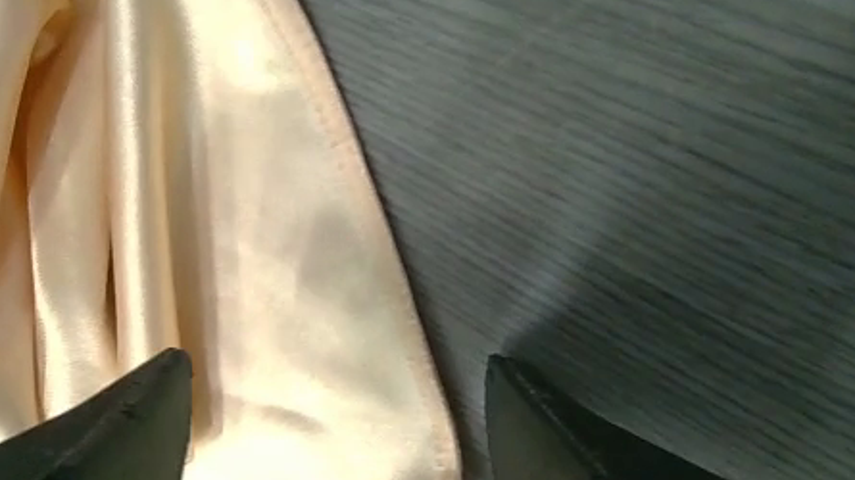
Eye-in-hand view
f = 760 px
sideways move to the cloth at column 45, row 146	left 7.5 centimeters
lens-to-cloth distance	19.1 centimeters
